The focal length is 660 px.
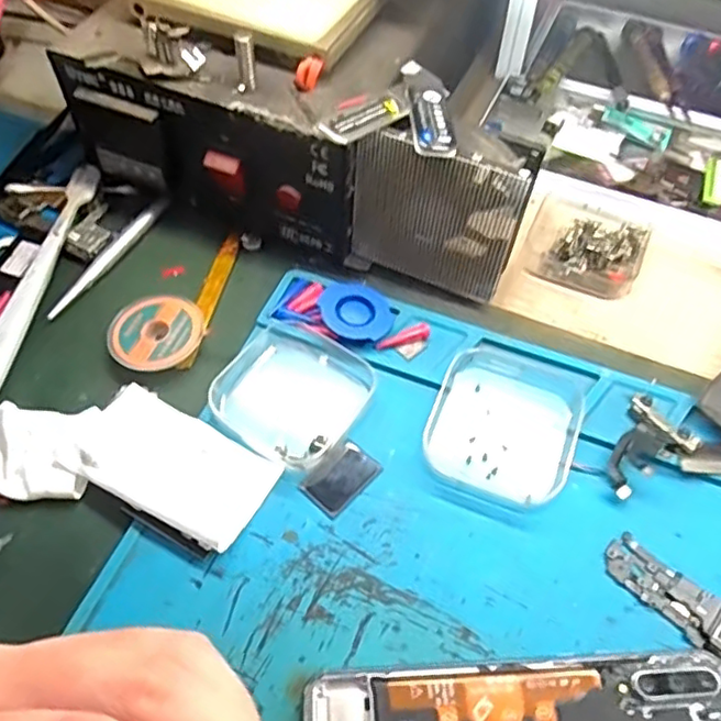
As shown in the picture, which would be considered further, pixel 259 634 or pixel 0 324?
pixel 0 324

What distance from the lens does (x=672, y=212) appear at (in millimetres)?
383

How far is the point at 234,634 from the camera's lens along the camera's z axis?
25.3cm

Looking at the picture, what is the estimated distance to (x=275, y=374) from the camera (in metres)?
0.317

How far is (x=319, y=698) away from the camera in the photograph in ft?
0.779

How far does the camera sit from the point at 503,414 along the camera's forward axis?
303 millimetres

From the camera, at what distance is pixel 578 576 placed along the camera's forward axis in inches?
10.51

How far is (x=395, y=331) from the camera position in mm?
328

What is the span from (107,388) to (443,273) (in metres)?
0.177

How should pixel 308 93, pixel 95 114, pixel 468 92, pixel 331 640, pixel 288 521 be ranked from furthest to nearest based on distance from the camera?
pixel 468 92
pixel 95 114
pixel 308 93
pixel 288 521
pixel 331 640

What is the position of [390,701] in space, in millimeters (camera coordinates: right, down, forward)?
(11, 122, 234)

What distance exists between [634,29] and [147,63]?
0.356 meters

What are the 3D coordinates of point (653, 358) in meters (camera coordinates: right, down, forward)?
(0.149, -0.001, 0.334)

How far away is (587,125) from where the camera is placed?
0.428 metres

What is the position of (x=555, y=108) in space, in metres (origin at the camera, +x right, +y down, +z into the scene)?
(0.130, -0.168, 0.439)

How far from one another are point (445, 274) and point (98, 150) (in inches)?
7.84

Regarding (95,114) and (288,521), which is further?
(95,114)

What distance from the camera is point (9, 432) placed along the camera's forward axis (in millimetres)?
289

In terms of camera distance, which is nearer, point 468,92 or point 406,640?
point 406,640

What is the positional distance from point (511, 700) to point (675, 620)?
77 mm

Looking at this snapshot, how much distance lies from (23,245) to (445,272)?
8.80 inches

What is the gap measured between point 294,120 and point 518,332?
0.499 ft

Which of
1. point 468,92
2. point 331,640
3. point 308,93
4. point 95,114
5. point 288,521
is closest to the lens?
point 331,640
